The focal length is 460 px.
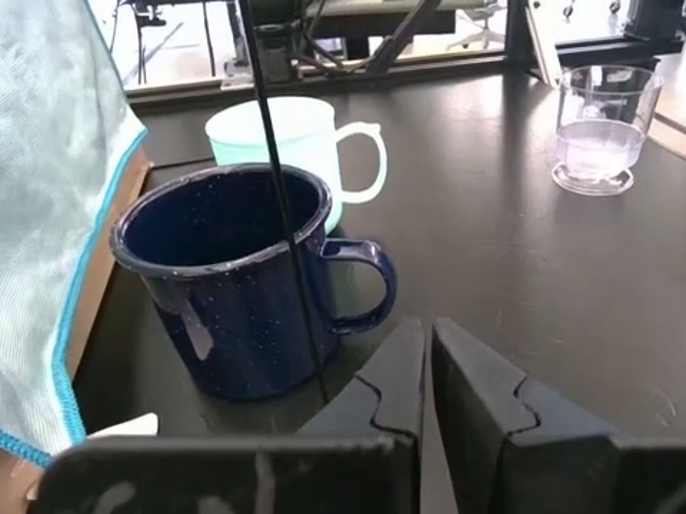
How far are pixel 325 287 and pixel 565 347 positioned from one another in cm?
13.7

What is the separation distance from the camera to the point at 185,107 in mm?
660

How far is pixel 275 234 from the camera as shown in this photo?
0.911ft

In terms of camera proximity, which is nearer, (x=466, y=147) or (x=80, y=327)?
(x=80, y=327)

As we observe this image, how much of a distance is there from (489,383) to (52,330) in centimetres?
21.6

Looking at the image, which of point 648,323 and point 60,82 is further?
point 60,82

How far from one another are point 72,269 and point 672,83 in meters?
3.959

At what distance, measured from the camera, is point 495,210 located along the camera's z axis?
365 mm

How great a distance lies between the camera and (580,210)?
353 millimetres

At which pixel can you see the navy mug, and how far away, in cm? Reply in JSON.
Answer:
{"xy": [233, 271], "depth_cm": 19.2}

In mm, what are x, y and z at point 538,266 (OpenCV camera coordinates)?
(133, 6, 304)

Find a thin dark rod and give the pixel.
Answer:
(283, 207)

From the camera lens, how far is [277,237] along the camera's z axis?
0.278 meters

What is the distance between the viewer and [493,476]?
6.3cm

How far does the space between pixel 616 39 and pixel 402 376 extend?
34.15 inches

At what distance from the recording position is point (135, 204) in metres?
0.239

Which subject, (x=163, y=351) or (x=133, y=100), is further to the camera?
(x=133, y=100)

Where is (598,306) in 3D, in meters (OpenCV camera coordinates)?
(0.155, 0.030, 0.268)

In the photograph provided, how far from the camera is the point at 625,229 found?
326 mm
